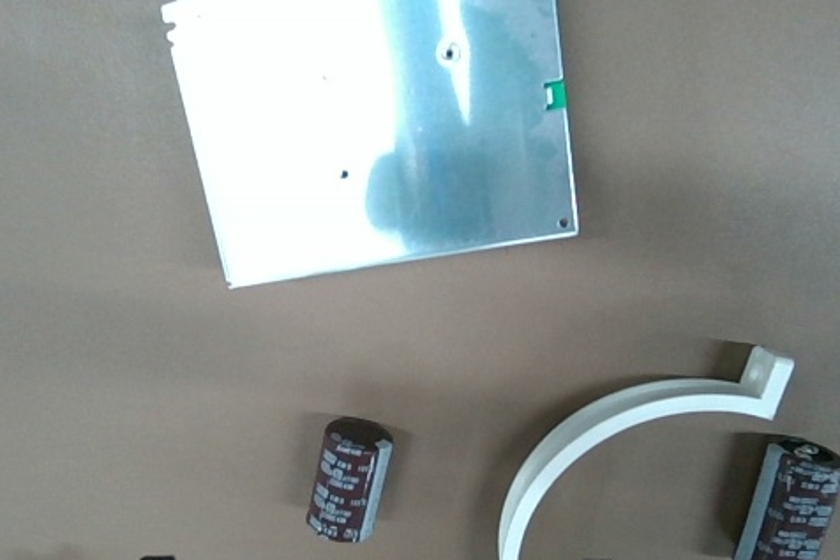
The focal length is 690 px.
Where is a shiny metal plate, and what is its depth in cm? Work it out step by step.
Pixel: (375, 108)
Endpoints: (192, 140), (564, 83)
Span in the image = √((564 - 192)² + (140 - 83)²) = 376 px
Actual span ≈ 12.9 cm
Distance from the camera = focal length × actual span / span in the image = 690 × 12.9 / 376 = 23.7 cm
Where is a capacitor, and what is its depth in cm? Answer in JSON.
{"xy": [798, 479], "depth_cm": 27.8}
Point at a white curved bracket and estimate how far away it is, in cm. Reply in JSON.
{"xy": [756, 396], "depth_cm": 27.4}
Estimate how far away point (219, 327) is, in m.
0.299
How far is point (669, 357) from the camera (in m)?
0.295
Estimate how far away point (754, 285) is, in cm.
28.4
